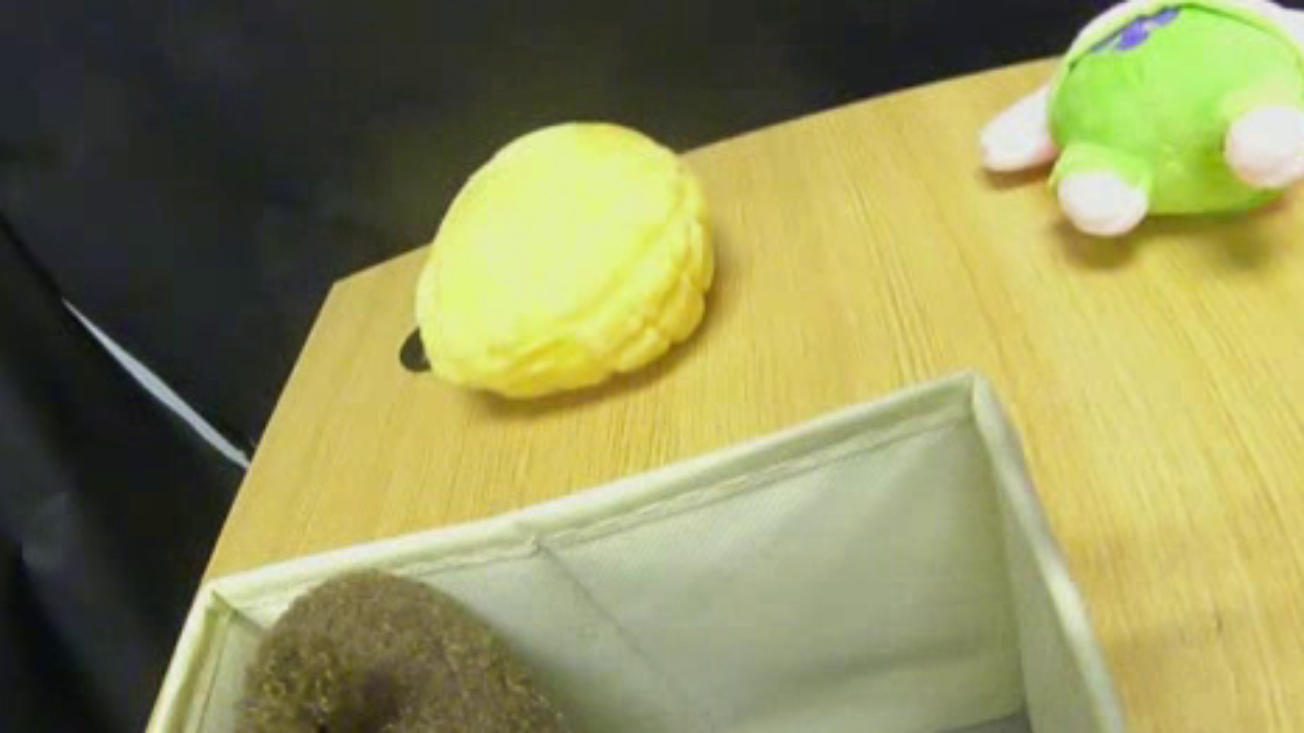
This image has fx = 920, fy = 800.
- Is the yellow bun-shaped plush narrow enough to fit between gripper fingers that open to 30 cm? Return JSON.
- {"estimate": true}
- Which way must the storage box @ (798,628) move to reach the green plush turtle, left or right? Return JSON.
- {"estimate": "right"}
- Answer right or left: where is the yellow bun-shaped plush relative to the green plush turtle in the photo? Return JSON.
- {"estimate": "left"}
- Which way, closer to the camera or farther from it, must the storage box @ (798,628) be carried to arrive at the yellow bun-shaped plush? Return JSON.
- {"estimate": "farther"}
